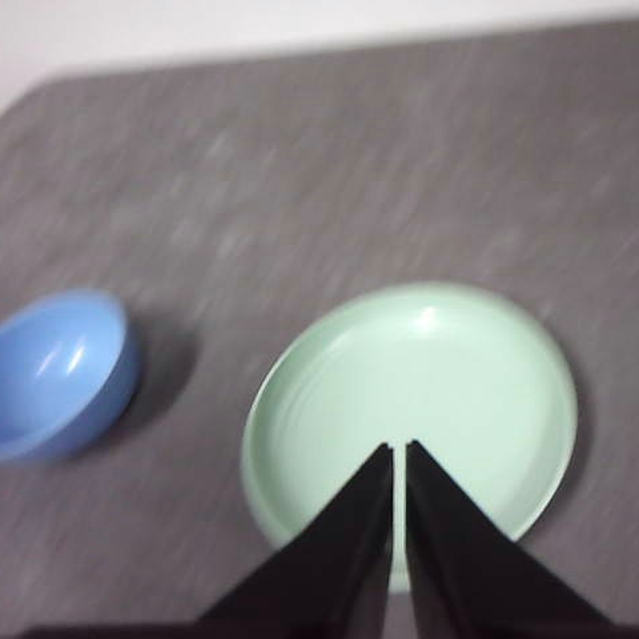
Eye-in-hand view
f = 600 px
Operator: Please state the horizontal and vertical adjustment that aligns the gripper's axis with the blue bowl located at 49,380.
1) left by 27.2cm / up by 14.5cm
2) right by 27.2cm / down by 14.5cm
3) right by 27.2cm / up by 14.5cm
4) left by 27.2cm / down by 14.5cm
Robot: 4)
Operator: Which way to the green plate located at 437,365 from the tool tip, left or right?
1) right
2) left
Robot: 1)
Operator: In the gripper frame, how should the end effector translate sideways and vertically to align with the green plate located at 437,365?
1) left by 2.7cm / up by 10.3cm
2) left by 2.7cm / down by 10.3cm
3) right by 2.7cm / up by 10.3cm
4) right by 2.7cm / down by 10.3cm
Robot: 4)
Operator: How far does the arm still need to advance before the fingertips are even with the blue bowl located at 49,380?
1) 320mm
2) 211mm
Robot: 1)
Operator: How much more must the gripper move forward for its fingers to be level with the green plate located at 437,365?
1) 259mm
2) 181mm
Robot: 1)
